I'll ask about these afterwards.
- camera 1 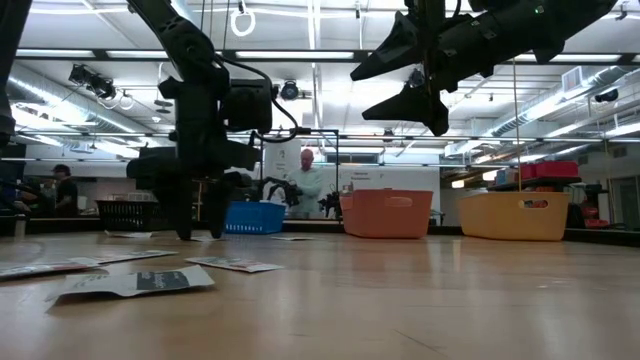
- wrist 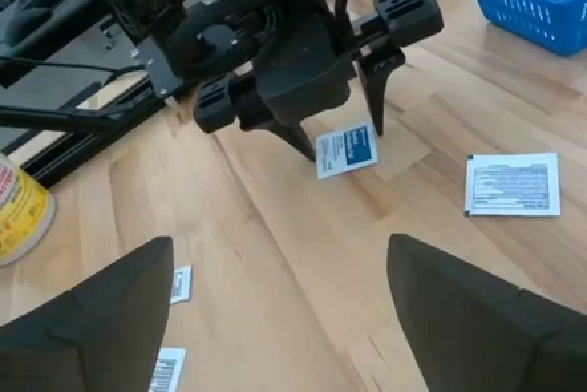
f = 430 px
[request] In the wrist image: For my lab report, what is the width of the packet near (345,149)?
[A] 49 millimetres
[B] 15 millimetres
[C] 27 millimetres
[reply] A
